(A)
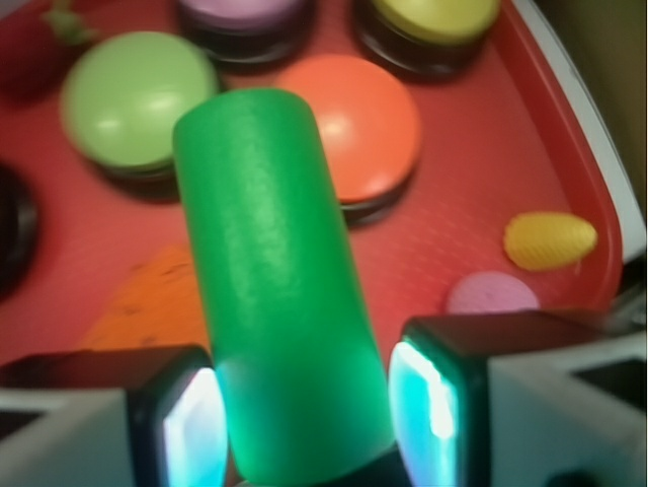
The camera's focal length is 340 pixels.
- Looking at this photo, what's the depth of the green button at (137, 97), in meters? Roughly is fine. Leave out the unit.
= 0.15
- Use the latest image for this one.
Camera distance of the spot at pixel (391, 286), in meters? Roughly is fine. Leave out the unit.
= 0.18
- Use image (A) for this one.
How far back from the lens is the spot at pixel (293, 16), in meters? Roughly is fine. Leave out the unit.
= 0.17
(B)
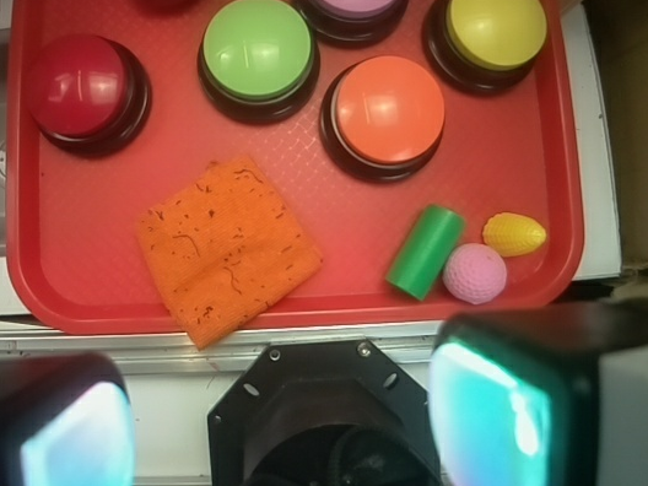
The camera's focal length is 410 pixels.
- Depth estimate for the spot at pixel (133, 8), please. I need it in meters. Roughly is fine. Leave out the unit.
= 0.28
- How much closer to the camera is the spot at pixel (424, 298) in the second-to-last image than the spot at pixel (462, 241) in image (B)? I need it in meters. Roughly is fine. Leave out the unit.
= 0.12
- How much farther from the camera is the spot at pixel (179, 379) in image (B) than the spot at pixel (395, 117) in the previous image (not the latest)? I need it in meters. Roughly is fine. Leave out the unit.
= 0.12
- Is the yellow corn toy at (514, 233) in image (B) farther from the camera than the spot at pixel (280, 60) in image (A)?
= Yes.
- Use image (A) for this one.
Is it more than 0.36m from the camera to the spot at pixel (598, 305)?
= No.
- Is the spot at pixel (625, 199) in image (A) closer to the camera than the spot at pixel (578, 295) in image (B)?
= Yes.
